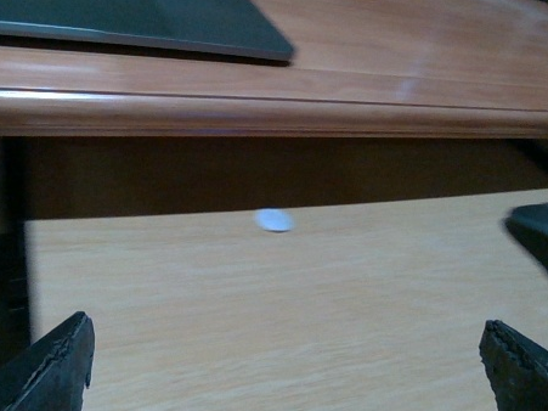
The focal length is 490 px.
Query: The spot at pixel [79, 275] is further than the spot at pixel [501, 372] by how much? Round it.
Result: 15 centimeters
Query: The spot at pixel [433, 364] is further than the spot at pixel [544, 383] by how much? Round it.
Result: 18 centimeters
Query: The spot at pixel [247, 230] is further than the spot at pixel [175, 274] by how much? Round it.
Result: 5 centimeters
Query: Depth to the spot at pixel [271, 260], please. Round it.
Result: 30 centimeters
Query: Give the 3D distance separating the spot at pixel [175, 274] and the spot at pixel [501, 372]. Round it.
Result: 20 centimeters
